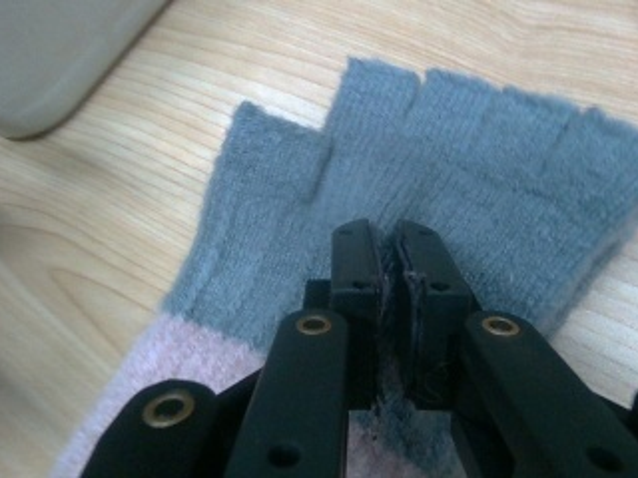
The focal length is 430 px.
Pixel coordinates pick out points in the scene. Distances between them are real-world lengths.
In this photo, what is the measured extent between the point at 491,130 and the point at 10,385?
175 millimetres

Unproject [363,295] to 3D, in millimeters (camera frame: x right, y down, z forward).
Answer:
(8, 10, 73)

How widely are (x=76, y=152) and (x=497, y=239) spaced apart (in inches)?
7.02

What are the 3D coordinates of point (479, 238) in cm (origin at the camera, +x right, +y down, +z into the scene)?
(3.6, 0.0, 9.5)

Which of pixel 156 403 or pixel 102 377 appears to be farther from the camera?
pixel 102 377

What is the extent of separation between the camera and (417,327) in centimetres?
7.5

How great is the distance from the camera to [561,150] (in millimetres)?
90

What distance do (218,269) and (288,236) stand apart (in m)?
0.02

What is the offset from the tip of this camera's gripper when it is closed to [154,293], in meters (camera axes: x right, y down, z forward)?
(-0.073, 0.011, 0.045)

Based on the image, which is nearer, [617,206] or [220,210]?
[617,206]

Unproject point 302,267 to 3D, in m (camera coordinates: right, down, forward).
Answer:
(-0.004, 0.007, 0.103)

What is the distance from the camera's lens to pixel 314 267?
0.336ft

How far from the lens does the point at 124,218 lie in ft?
0.57

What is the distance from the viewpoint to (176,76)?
0.20 metres

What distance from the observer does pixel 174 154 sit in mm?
180

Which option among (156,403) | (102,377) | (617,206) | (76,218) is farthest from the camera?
(76,218)

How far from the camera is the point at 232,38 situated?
201 mm

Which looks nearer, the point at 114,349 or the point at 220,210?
the point at 220,210

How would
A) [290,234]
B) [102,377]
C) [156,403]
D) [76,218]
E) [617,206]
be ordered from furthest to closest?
[76,218]
[102,377]
[290,234]
[617,206]
[156,403]

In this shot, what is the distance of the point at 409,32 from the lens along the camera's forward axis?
0.597 feet

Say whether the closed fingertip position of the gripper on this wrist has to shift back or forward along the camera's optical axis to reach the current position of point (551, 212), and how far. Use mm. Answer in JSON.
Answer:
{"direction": "back", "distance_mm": 24}

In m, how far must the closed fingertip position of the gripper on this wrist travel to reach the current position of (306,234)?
0.02

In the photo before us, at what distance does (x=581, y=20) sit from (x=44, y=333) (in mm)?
238

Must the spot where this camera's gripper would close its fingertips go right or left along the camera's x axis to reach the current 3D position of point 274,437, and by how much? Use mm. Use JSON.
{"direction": "left", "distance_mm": 19}

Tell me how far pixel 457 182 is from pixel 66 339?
0.14m

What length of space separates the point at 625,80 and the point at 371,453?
159 mm

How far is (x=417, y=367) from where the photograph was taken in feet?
0.25
